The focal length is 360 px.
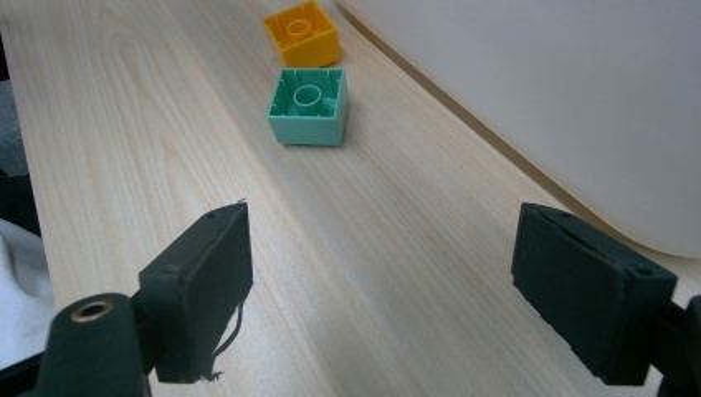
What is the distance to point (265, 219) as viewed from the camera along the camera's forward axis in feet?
0.523

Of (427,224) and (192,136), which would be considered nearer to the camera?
(427,224)

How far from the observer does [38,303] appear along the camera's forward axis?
6.49 inches

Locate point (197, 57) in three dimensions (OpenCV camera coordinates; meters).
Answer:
(-0.094, -0.087, 0.221)

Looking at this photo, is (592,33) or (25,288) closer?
(592,33)

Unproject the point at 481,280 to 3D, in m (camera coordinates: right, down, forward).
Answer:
(0.050, 0.031, 0.137)

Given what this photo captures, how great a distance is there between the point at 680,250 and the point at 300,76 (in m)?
0.163

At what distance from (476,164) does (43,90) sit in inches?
10.17

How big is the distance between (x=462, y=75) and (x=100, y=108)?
0.200 metres

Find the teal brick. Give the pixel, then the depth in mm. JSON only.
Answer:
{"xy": [309, 108], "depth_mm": 162}

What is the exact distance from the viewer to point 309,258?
148 millimetres

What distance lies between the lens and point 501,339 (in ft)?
0.412

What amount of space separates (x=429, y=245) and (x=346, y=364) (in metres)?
0.055

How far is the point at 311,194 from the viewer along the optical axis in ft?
0.535

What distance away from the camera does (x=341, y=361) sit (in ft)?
0.418

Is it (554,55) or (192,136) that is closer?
(554,55)

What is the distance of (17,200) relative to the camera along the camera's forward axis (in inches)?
10.20

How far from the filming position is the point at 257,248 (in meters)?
0.152
